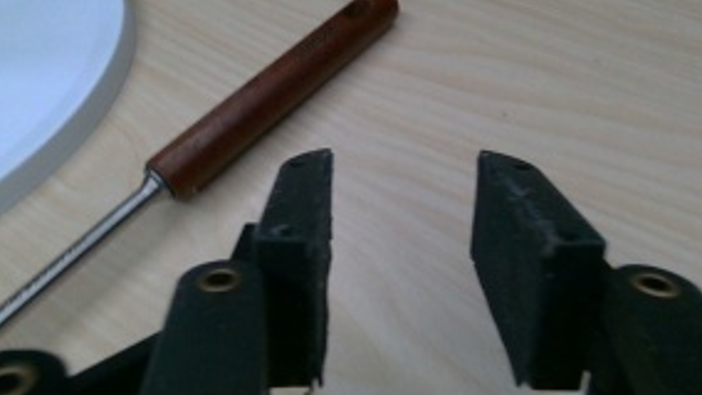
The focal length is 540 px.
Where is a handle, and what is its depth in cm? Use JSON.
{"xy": [211, 144], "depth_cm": 18.5}
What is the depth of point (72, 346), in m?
0.160
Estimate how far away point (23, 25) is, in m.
0.244
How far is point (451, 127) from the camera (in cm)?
20.4
